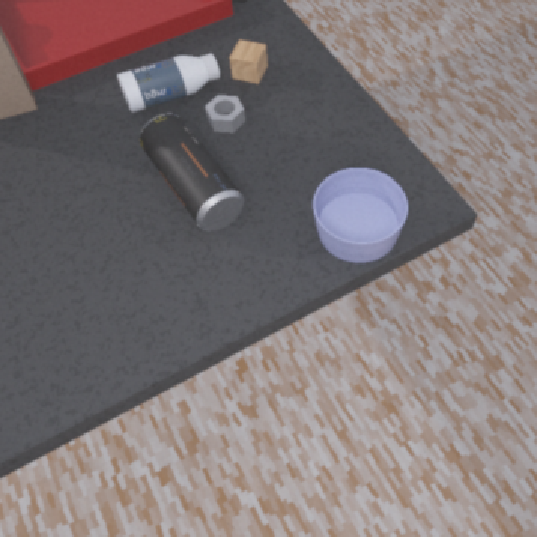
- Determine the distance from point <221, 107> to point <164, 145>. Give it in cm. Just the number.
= 11.3
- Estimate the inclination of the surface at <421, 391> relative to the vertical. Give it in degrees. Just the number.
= 90
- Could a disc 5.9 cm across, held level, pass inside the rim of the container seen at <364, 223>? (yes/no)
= Yes
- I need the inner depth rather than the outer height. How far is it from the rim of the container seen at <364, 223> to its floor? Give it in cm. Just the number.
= 3.5
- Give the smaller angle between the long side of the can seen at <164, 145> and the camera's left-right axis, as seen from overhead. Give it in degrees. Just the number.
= 58
